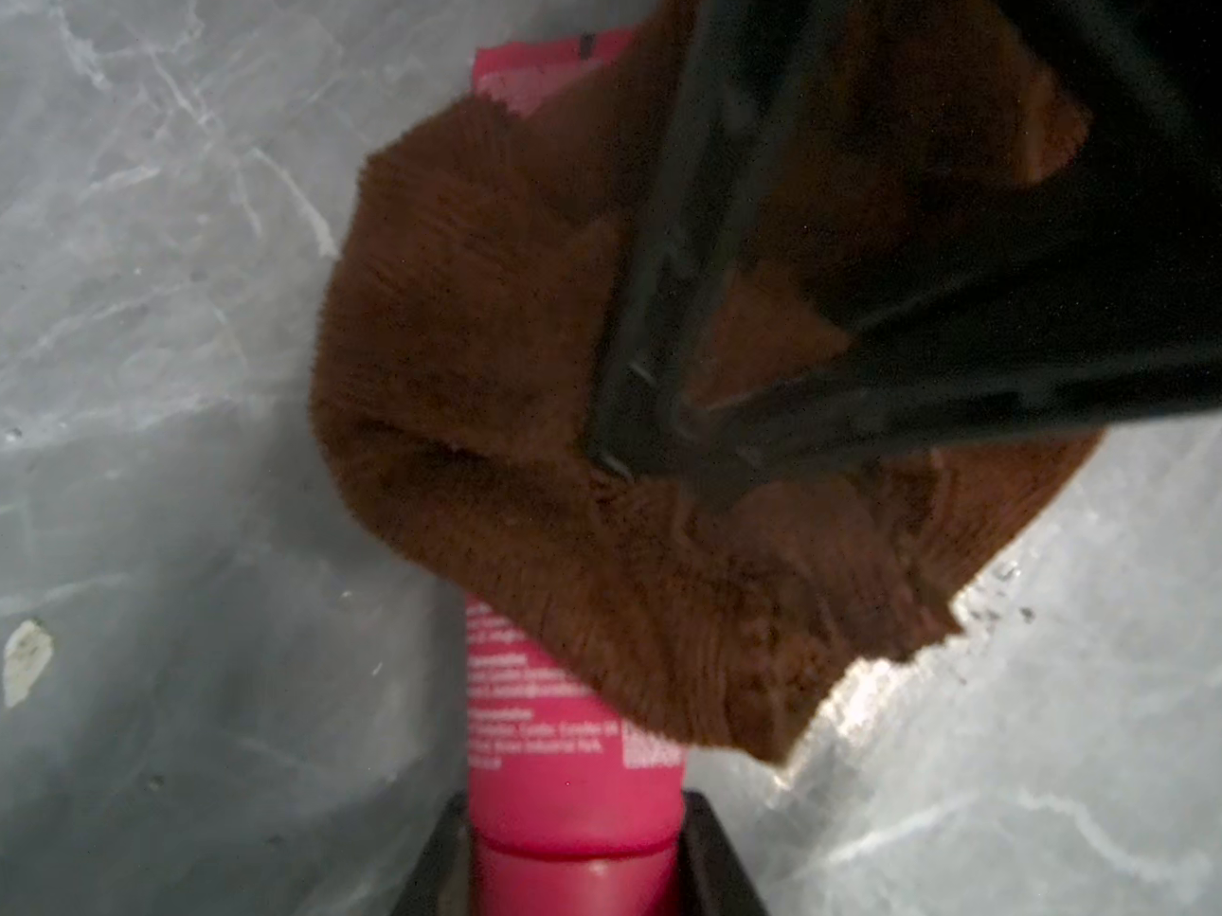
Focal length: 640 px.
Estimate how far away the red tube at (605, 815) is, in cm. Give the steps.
Real size ≈ 3.0 cm
Opposite edges: (469, 815), (681, 815)
Size in the image = 681 − 469 = 212 px
Depth = focal length × real size / size in the image = 640 × 3.0 / 212 = 9.1 cm
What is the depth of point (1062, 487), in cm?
10.2
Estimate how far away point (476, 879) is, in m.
0.088
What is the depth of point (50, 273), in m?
0.122
